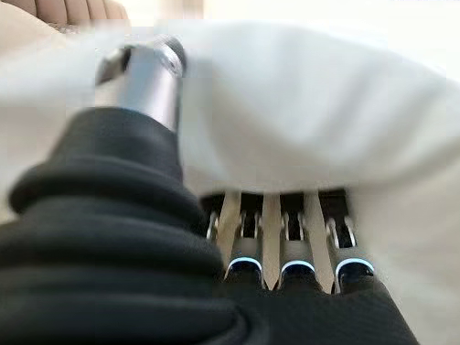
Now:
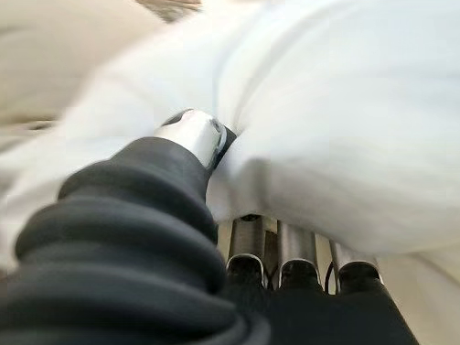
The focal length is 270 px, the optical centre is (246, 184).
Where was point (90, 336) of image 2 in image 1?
on the gripper
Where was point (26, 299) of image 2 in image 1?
on the gripper
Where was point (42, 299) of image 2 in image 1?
on the gripper
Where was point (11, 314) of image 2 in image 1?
on the gripper
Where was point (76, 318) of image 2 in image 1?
on the gripper
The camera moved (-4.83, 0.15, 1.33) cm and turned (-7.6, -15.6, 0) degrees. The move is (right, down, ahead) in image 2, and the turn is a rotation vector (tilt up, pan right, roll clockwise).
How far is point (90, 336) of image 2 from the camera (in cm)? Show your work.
Match in image 1: it moves with the camera, so can't triangulate
Estimated depth ≈ 4.3 cm
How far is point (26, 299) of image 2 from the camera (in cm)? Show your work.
Match in image 1: it moves with the camera, so can't triangulate
Estimated depth ≈ 4.2 cm
